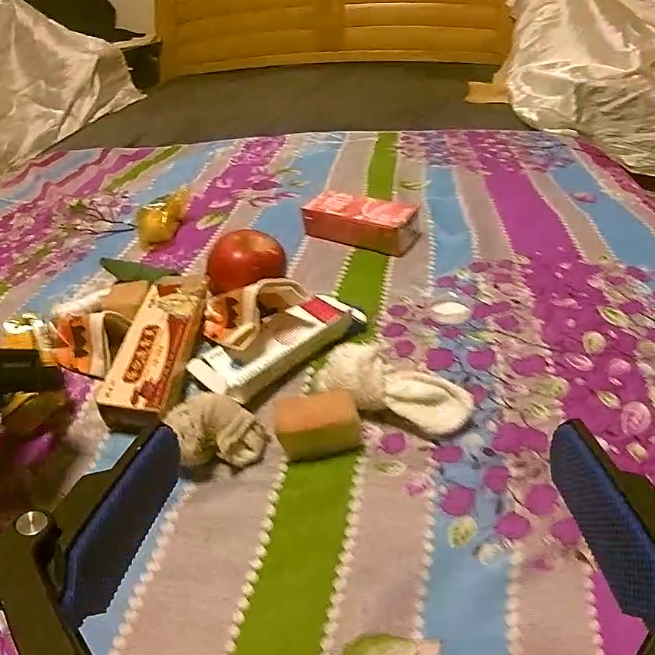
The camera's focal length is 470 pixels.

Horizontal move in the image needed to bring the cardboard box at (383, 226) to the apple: left.
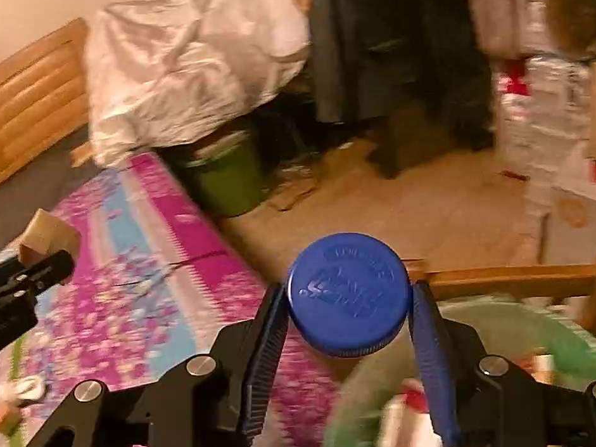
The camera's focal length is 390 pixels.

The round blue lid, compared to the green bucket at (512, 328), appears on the left side in the image.
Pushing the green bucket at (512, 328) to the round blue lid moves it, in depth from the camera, closer
